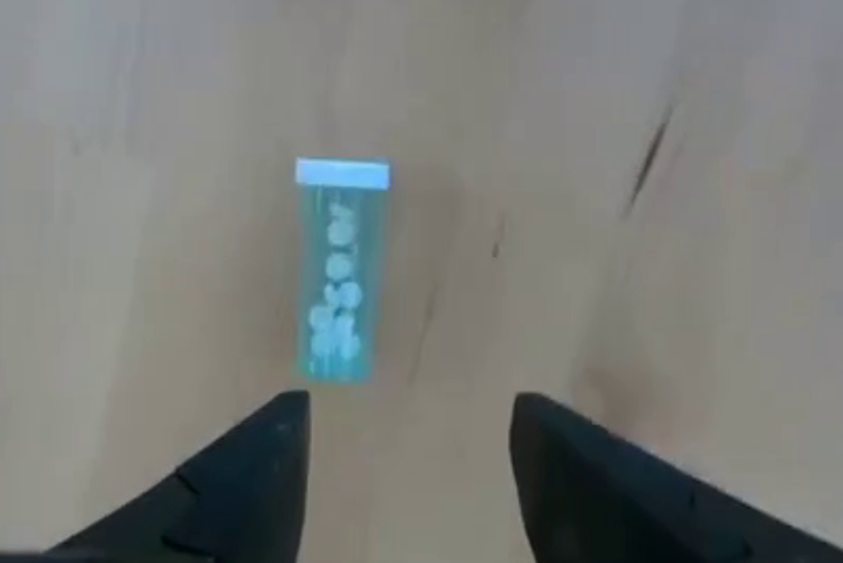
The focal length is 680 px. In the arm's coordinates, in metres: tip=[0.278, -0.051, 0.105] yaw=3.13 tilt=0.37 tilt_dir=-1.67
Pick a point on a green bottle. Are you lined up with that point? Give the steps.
Green bottle: at (337, 271)
Going straight down, the gripper lands at: (368, 373)
Offset right in the picture ≈ -0.009 m
Offset up in the picture ≈ 0.031 m
Picture right, in the arm's axes = (cos(yaw), sin(yaw)) = (cos(3.13), sin(3.13)) = (-1.000, 0.012)
Picture up, in the arm's axes = (-sin(yaw), cos(yaw)) = (-0.012, -1.000)
Move = offset right · picture right + offset up · picture up = -0.009 · (-1.000, 0.012) + 0.031 · (-0.012, -1.000) = (0.009, -0.031) m
Goal = tip + move = (0.278, -0.051) + (0.009, -0.031) = (0.287, -0.082) m
Distance to move = √(0.009² + (-0.031)²) = 0.032 m
Lined up (within 0.02 m)? 0.032 ≥ 0.02, so no
